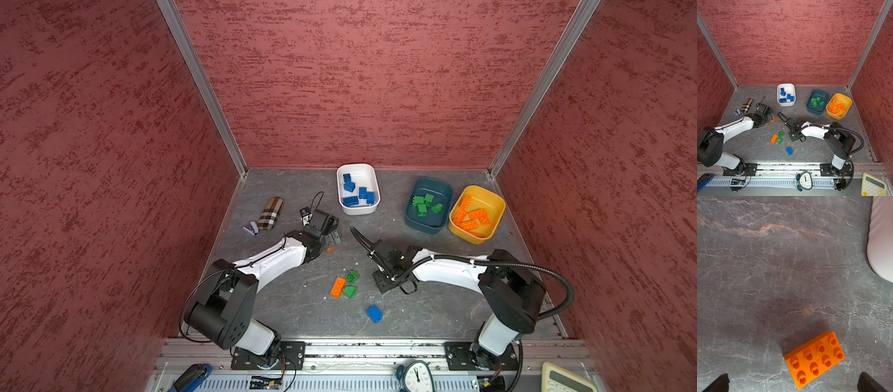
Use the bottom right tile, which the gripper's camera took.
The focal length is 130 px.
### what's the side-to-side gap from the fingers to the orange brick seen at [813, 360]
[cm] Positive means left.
-2.3

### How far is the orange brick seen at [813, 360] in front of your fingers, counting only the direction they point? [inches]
1.7

